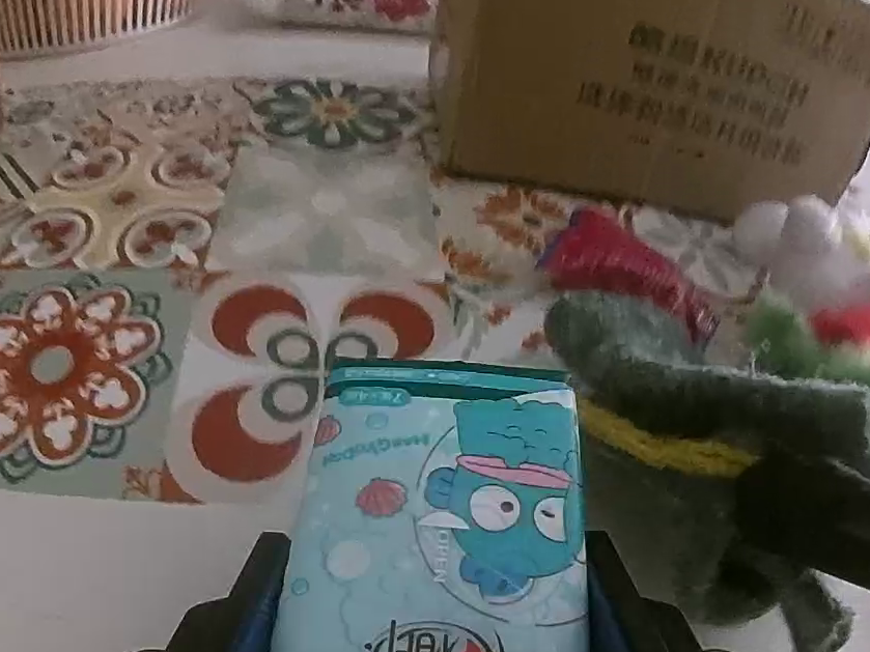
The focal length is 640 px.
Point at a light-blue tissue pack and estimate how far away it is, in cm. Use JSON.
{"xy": [440, 553], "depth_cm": 10.2}
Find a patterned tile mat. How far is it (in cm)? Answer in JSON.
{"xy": [77, 262], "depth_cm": 22.0}
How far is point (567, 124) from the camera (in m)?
0.274
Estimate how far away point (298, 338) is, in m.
0.212
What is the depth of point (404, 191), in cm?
28.6
